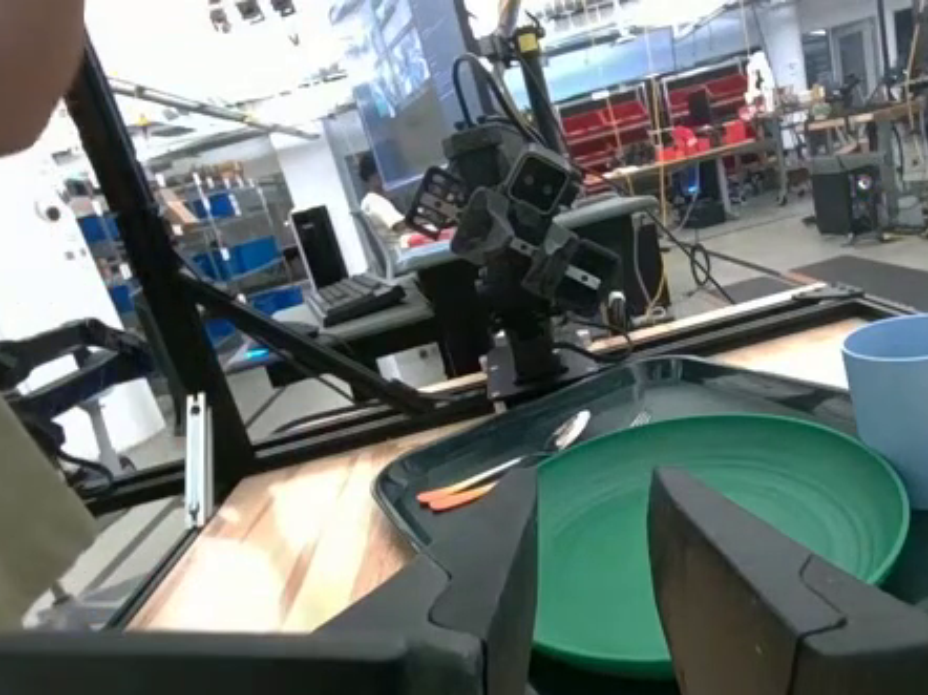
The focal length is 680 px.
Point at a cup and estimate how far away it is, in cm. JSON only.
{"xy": [920, 399], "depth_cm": 38.1}
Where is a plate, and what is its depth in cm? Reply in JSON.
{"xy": [794, 479], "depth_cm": 42.9}
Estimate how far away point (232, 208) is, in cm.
438.7
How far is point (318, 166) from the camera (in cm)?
452.6
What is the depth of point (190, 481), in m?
0.723
